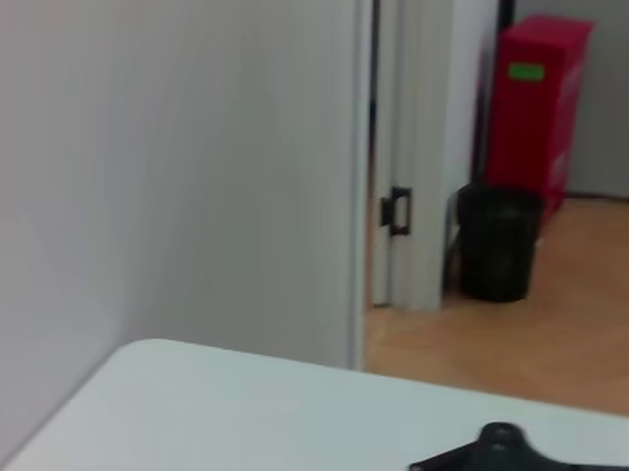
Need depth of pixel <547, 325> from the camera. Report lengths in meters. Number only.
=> 2.28
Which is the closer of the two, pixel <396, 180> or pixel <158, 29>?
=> pixel <158, 29>
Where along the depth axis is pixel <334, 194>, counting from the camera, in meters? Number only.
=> 1.27
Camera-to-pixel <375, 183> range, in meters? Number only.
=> 2.28
